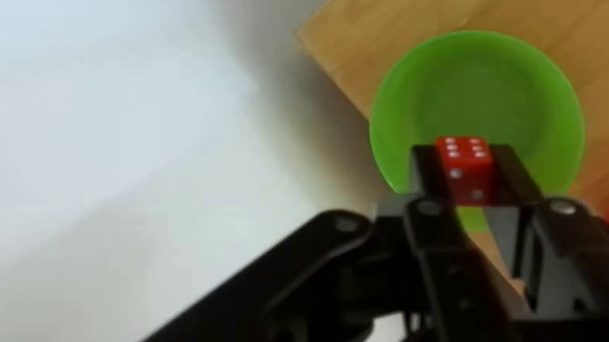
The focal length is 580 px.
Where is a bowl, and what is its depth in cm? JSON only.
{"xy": [480, 92], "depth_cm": 36.2}
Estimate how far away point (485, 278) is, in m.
0.096
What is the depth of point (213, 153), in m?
0.351
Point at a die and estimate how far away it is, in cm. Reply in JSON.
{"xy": [467, 159], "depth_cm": 15.6}
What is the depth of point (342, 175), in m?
0.437
